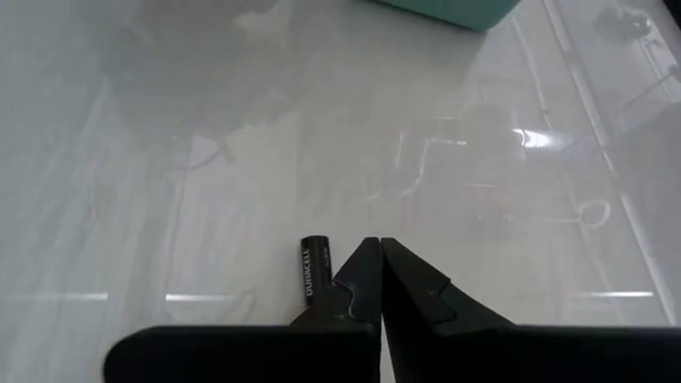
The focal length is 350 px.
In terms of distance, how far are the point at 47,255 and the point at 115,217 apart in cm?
2.9

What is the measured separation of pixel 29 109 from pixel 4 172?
0.036 meters

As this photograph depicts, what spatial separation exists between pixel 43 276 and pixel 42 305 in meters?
0.012

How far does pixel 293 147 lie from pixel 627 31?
0.381 meters

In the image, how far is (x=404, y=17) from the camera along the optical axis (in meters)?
0.272

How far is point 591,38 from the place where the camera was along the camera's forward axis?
1.078 ft

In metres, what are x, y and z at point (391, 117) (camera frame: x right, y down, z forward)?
(0.031, -0.050, 0.226)

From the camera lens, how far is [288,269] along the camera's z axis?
169 mm

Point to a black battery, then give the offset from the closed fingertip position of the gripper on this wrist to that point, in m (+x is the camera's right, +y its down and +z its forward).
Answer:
[314, 270], offset (-0.024, 0.017, 0.050)

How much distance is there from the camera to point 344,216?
188 millimetres

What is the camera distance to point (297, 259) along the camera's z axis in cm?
17.2

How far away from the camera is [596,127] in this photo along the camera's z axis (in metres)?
0.275

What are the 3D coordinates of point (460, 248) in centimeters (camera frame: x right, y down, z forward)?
(6.7, 3.1, 19.8)

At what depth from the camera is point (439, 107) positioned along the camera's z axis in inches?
9.47

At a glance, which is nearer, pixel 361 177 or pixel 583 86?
pixel 361 177

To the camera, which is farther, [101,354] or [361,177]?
[361,177]

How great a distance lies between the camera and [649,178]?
0.265 meters

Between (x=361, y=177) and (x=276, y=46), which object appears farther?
(x=276, y=46)
